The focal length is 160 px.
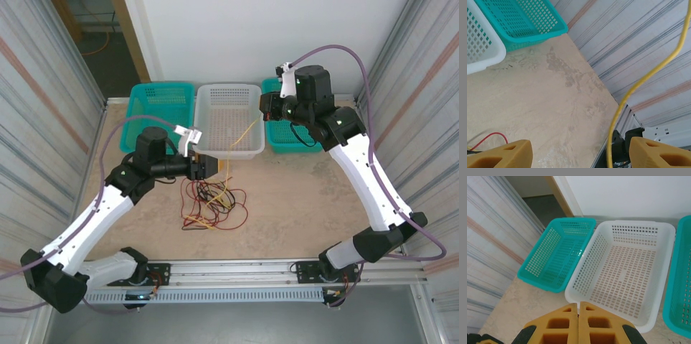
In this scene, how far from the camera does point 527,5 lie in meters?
0.568

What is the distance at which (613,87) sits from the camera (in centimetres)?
80.1

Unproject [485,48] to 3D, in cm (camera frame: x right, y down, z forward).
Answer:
(-20.0, -7.6, 33.5)

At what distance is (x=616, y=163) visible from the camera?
520 mm

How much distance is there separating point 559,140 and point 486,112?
20.0 cm

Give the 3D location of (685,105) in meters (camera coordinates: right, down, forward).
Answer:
(0.458, 0.094, 0.676)

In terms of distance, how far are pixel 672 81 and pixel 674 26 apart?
8.58 inches

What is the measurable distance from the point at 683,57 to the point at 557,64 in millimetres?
489

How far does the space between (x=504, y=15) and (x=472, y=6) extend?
20.6 centimetres

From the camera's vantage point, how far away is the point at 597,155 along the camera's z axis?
50.3 centimetres

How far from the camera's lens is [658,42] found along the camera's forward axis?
0.638 metres

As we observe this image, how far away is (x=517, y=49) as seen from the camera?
19.15 inches

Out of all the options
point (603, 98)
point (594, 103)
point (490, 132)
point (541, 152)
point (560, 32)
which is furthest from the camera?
point (603, 98)

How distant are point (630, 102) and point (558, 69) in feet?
1.384

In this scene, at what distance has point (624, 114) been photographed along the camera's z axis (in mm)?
738

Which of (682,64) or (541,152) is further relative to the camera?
(682,64)

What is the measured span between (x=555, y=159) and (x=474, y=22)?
36.5 centimetres

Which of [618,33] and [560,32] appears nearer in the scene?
[560,32]

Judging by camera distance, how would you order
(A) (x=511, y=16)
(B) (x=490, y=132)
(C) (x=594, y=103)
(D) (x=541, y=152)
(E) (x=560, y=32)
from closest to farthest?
(B) (x=490, y=132), (D) (x=541, y=152), (E) (x=560, y=32), (A) (x=511, y=16), (C) (x=594, y=103)

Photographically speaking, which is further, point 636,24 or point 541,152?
point 636,24

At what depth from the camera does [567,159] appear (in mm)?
423

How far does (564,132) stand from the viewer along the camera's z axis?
460mm

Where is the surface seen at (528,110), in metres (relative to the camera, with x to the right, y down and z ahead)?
(-0.132, 0.069, 0.417)
